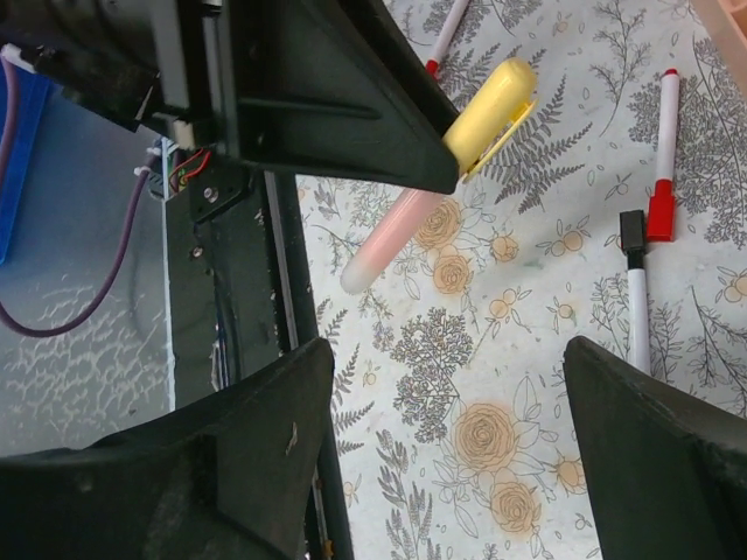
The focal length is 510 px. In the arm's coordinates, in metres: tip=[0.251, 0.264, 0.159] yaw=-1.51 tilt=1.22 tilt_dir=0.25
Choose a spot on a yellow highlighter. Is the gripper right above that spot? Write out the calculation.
Yellow highlighter: at (502, 104)
Going straight down, the gripper lands at: (578, 390)
Gap right in the picture ≈ 0.019 m, ignoring height (the point only appears left of the landing spot because of the viewpoint)
Gap up in the picture ≈ 0.080 m
Picture right, in the arm's axes = (cos(yaw), sin(yaw)) = (cos(-1.51), sin(-1.51)) = (0.061, -0.998)
Picture up, in the arm's axes = (-sin(yaw), cos(yaw)) = (0.998, 0.061)
Move = gap right * picture right + gap up * picture up = 0.019 * (0.061, -0.998) + 0.080 * (0.998, 0.061) = (0.081, -0.014) m
Target = tip + move = (0.251, 0.264) + (0.081, -0.014) = (0.332, 0.250) m
Length of the move = sqrt(0.081^2 + (-0.014)^2) = 0.082 m
Lined up (within 0.02 m)? 0.082 >= 0.02, so no
